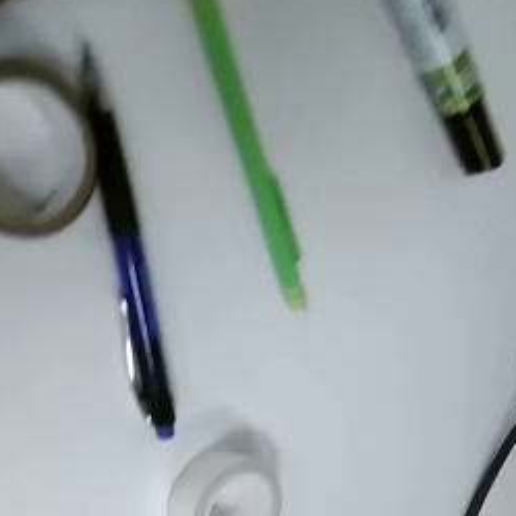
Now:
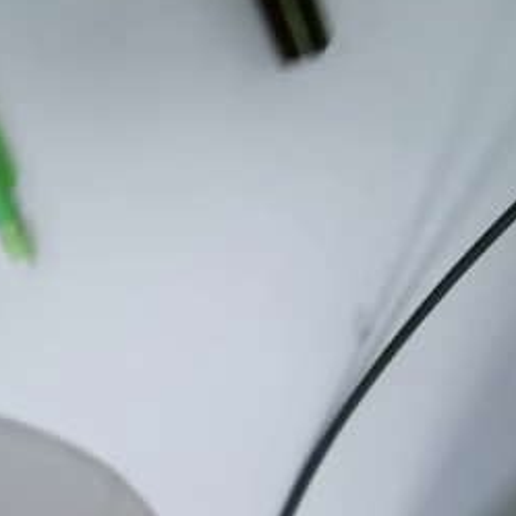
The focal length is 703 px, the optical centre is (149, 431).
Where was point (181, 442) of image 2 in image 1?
[387, 456]
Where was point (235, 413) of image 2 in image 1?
[427, 434]
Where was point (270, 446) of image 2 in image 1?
[452, 463]
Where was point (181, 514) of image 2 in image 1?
out of view
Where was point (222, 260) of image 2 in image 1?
[423, 310]
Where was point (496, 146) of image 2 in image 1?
out of view
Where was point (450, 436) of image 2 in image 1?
out of view
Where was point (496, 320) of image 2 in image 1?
out of view
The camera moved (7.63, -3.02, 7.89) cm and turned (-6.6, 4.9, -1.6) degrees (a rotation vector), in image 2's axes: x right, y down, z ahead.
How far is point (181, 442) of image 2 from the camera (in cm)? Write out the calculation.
Match in image 1: (387, 456)
Lens distortion: small
Without the rotation = (387, 456) rotated by (6.6, -4.9, 1.6) degrees = (322, 381)
Disparity in x = 322 − 181 = 141 px
Pixels from centre = 322 − 149 = 173 px
Depth = (focal length × move right − pixels from centre × move ahead) ÷ disparity = (703 × 7.63 − 173 × 7.89) ÷ 141 = (5363.89 − 1364.97) ÷ 141 = 3998.92 ÷ 141 = 28.4 cm
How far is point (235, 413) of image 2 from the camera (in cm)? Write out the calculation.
Match in image 1: (427, 434)
Lens distortion: small
Without the rotation = (427, 434) rotated by (6.6, -4.9, 1.6) degrees = (362, 361)
Disparity in x = 362 − 235 = 127 px
Pixels from centre = 362 − 149 = 213 px
Depth = (focal length × move right − pixels from centre × move ahead) ÷ disparity = (703 × 7.63 − 213 × 7.89) ÷ 127 = (5363.89 − 1680.57) ÷ 127 = 3683.32 ÷ 127 = 29.0 cm
